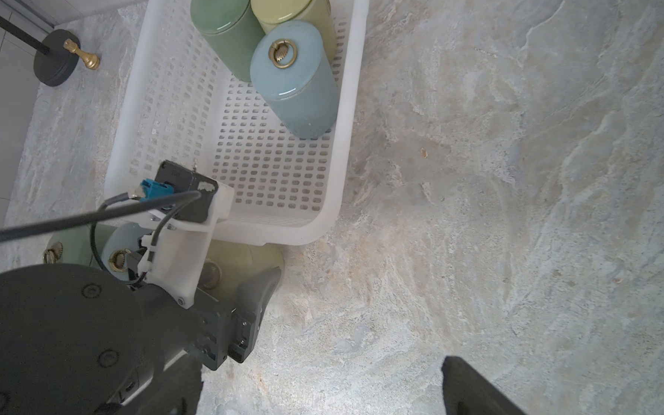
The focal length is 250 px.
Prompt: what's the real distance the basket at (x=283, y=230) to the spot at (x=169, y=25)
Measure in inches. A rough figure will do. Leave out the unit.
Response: 12

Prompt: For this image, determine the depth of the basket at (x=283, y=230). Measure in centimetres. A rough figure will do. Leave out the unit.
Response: 21

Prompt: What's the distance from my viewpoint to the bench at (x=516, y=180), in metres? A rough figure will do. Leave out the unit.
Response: 0.27

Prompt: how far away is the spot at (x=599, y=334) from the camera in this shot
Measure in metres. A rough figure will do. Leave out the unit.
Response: 0.23

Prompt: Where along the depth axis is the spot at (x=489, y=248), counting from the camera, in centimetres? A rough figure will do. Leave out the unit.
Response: 26

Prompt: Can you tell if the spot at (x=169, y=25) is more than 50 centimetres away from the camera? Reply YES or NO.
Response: NO

